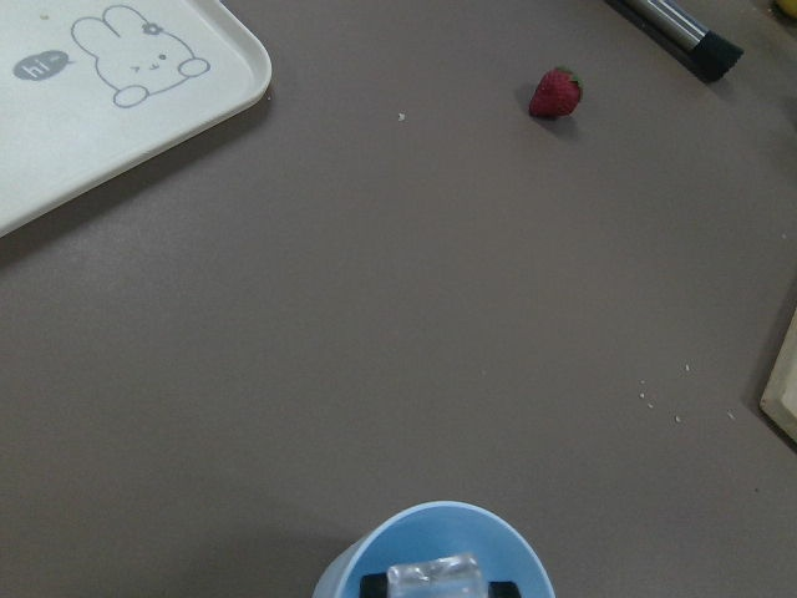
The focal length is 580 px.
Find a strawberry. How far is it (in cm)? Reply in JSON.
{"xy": [557, 96], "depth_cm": 39.5}
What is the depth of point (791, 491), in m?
0.346
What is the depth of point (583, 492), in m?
0.299
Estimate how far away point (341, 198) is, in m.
0.325
